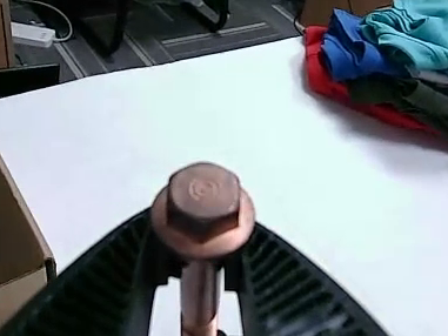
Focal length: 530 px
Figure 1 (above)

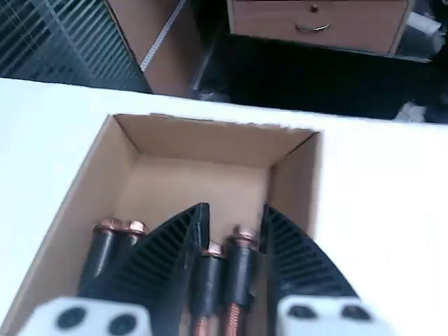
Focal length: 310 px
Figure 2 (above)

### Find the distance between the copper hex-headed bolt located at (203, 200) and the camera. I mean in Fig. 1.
The copper hex-headed bolt located at (203, 200) has a depth from the camera of 111 mm.

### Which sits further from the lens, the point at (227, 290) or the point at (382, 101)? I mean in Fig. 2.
Given the point at (382, 101) and the point at (227, 290), the farther one from the lens is the point at (382, 101).

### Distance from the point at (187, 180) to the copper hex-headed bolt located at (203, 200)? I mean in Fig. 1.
The point at (187, 180) lies at a distance from the copper hex-headed bolt located at (203, 200) of about 7 mm.

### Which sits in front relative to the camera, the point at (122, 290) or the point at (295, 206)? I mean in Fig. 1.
Between the point at (295, 206) and the point at (122, 290), the nearer to the camera turns out to be the point at (122, 290).

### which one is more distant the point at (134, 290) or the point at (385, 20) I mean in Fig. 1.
Seen from the camera, of the point at (134, 290) and the point at (385, 20) the further one is the point at (385, 20).

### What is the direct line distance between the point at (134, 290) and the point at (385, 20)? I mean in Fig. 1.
Between the point at (134, 290) and the point at (385, 20), the distance is 438 mm.

